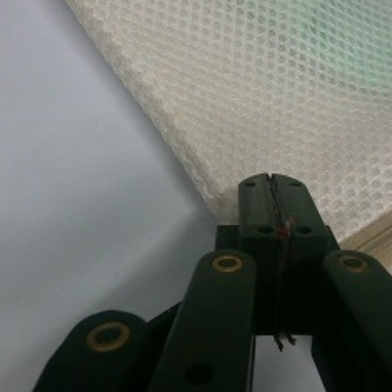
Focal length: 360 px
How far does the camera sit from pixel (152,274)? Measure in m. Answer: 0.108 m.
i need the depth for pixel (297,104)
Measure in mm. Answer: The depth is 132 mm.
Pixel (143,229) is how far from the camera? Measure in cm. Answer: Roughly 11.4 cm.
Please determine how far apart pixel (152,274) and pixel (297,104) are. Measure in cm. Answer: Close to 8.0 cm.
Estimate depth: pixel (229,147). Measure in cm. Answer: The camera is 12.4 cm from pixel (229,147).
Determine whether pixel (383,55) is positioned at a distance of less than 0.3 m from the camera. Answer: Yep
